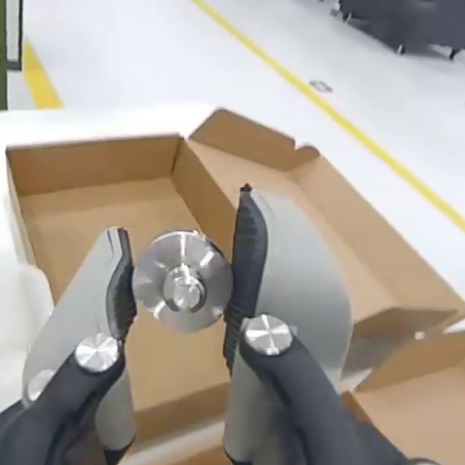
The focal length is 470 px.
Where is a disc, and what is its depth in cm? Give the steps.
Position in the image: (182, 276)
Edges: (147, 249), (221, 316)
Size in pixels = √((221 − 147)² + (316 − 249)²) = 100 px
Actual size ≈ 2.4 cm
Distance from the camera = focal length × actual size / size in pixels = 470 × 2.4 / 100 = 11.3 cm
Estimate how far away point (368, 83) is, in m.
2.57
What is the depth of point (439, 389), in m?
0.42
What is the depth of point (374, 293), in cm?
53.4
